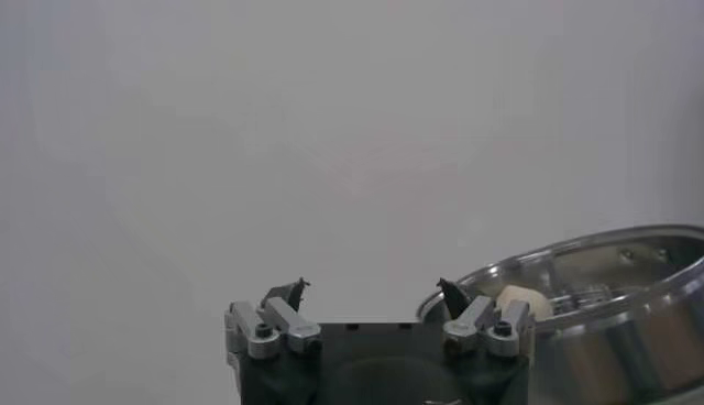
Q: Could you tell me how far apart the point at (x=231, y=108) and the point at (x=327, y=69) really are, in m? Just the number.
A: 0.191
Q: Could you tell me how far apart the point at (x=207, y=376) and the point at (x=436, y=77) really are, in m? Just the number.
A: 0.688
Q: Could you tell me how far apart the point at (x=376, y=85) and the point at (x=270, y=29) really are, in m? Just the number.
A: 0.224
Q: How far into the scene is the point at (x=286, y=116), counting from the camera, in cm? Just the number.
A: 66.3
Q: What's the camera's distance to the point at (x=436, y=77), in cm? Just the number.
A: 71.1
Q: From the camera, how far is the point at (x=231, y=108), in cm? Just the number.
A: 64.9
